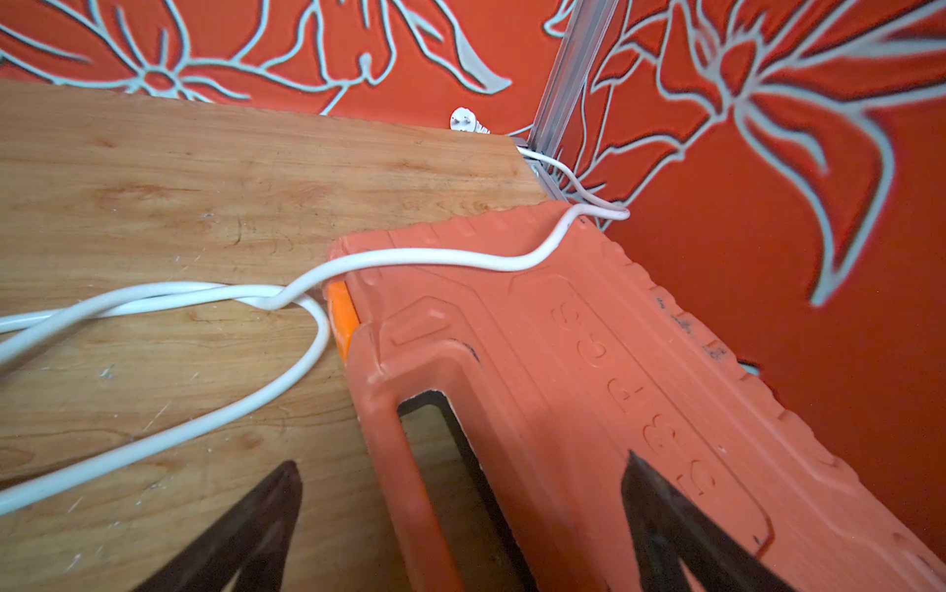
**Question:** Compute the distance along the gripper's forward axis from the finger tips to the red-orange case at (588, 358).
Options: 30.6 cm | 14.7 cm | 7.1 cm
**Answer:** 7.1 cm

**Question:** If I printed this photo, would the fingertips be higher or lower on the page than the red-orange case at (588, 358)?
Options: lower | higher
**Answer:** lower

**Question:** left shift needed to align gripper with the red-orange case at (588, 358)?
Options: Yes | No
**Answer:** No

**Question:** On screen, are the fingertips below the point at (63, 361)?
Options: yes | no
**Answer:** yes

